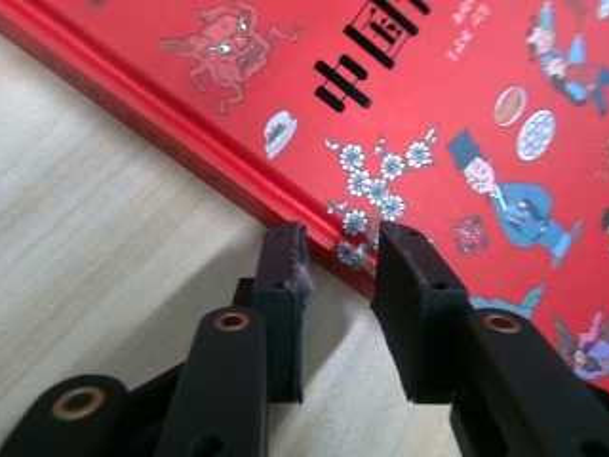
[request] Estimate how far from the lens pixel x=387, y=98 is.
[A] 2.9 centimetres
[B] 23.9 centimetres
[C] 5.9 centimetres
[D] 11.9 centimetres
[reply] D
[request] Estimate how far from the lens pixel x=147, y=206 is.
[A] 46.0 centimetres
[B] 10.3 centimetres
[C] 21.8 centimetres
[reply] B
[request] Estimate how far from the lens pixel x=450, y=227 is.
[A] 31.4 centimetres
[B] 11.3 centimetres
[C] 18.9 centimetres
[D] 6.8 centimetres
[reply] B
[request] Estimate how far from the lens pixel x=254, y=99 is.
[A] 9.9 centimetres
[B] 20.3 centimetres
[C] 4.8 centimetres
[D] 41.7 centimetres
[reply] A
[request] Estimate how far from the lens pixel x=153, y=50 is.
[A] 9.3 centimetres
[B] 16.5 centimetres
[reply] A
[request] Estimate how far from the lens pixel x=25, y=84 is.
[A] 20.6 centimetres
[B] 14.4 centimetres
[C] 29.4 centimetres
[D] 10.1 centimetres
[reply] D
[request] What's the camera's distance to pixel x=307, y=425?
[A] 1.5 centimetres
[B] 2.8 centimetres
[C] 5.3 centimetres
[D] 10.2 centimetres
[reply] D
[request] Pixel x=25, y=84 to pixel x=254, y=99, how far?
[A] 1.4 centimetres
[B] 5.7 centimetres
[C] 2.8 centimetres
[D] 0.7 centimetres
[reply] B
